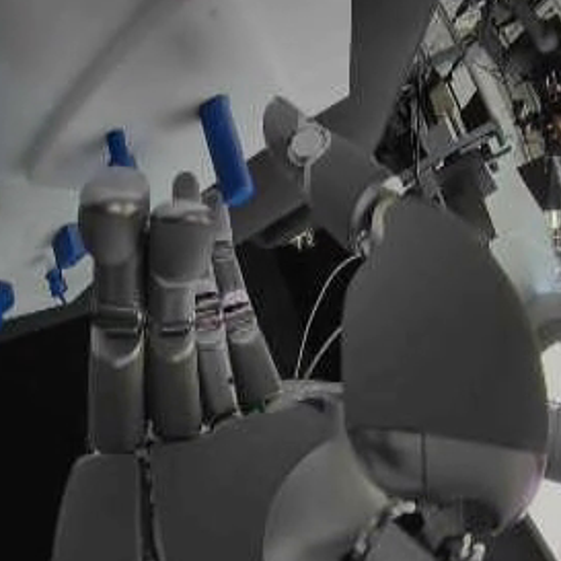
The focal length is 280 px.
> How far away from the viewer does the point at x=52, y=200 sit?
The camera is 12.5 centimetres from the point at x=52, y=200.
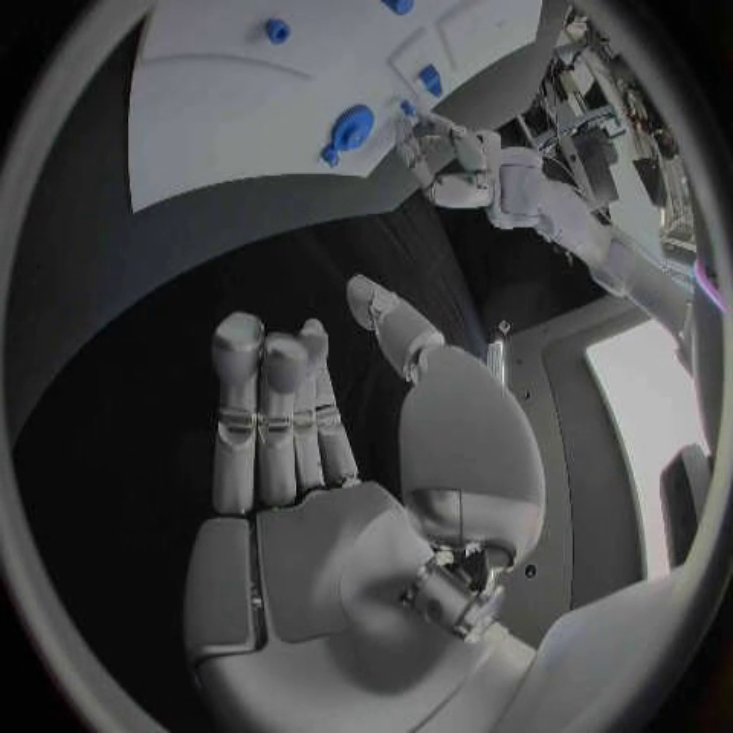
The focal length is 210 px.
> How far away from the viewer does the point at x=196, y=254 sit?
The camera is 20.8 centimetres from the point at x=196, y=254.
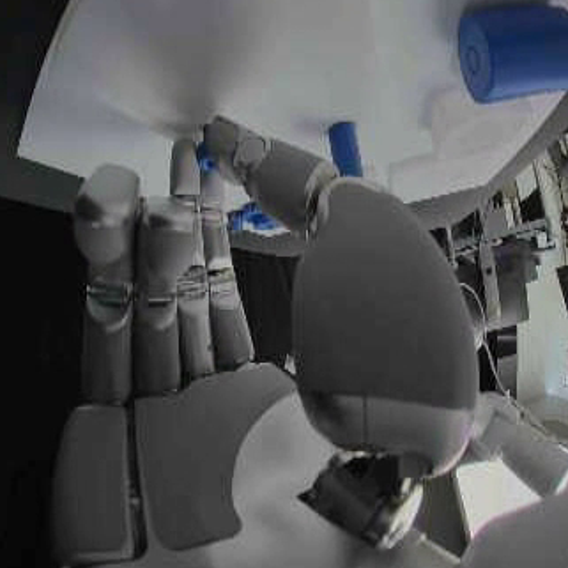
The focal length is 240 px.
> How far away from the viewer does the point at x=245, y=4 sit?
The camera is 5.1 centimetres from the point at x=245, y=4.
